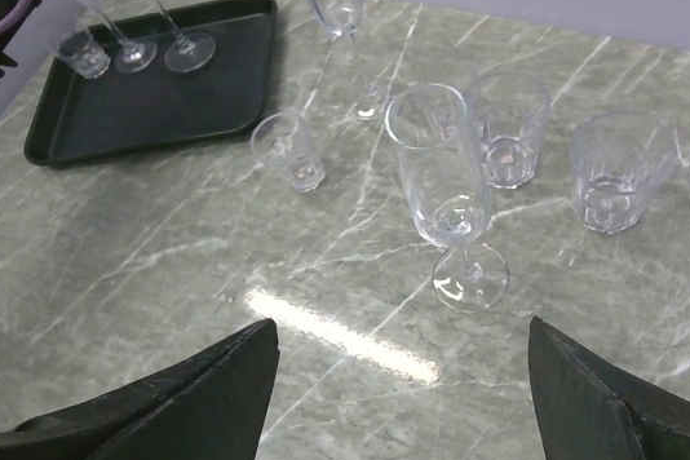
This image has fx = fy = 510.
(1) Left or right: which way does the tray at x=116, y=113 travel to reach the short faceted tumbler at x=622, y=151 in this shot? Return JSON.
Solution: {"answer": "right"}
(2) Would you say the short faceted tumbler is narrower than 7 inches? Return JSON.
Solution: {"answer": true}
